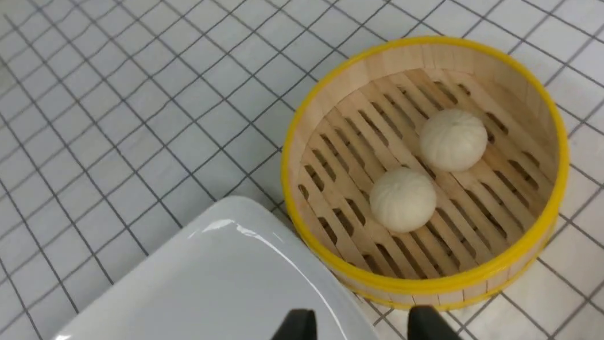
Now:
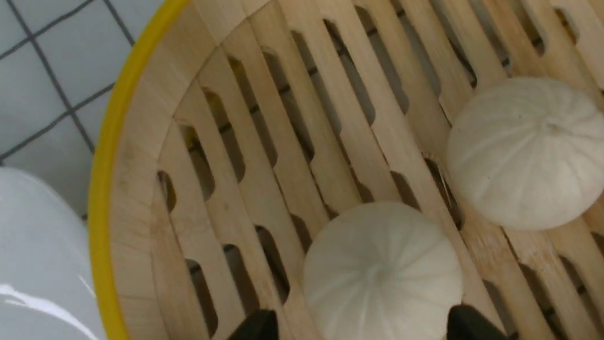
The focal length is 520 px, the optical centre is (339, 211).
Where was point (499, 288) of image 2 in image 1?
[457, 201]
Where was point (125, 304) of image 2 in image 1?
[302, 223]
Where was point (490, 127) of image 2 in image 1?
[432, 130]
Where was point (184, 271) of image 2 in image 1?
[318, 221]
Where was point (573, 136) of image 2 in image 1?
[462, 125]
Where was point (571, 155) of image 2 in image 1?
[463, 131]
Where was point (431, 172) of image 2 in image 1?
[418, 161]
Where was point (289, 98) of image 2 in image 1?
[350, 146]
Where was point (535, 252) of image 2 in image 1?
[469, 182]
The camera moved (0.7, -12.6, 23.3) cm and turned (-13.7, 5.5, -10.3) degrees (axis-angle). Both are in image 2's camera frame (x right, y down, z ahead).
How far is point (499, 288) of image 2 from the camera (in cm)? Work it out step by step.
Same point in image 1: (457, 201)
Lens distortion: small
Without the rotation = (457, 201) rotated by (13.7, -5.5, 10.3) degrees = (419, 93)
Shift in y = 93 - 288 = -195 px
Pixels from centre = 93 - 211 = -118 px
Depth = (focal length * move down - pixels from centre * move ahead) / shift = (520 * (-12.6) - (-118) * 23.3) / (-195) = (-6552 - (-2749.4)) / (-195) = -3802.6 / (-195) = 19.5 cm
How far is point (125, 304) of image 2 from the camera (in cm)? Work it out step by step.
Same point in image 1: (302, 223)
Lens distortion: small
Without the rotation = (302, 223) rotated by (13.7, -5.5, 10.3) degrees = (260, 85)
Shift in y = 85 - 304 = -219 px
Pixels from centre = 85 - 211 = -126 px
Depth = (focal length * move down - pixels from centre * move ahead) / shift = (520 * (-12.6) - (-126) * 23.3) / (-219) = (-6552 - (-2935.8)) / (-219) = -3616.2 / (-219) = 16.5 cm
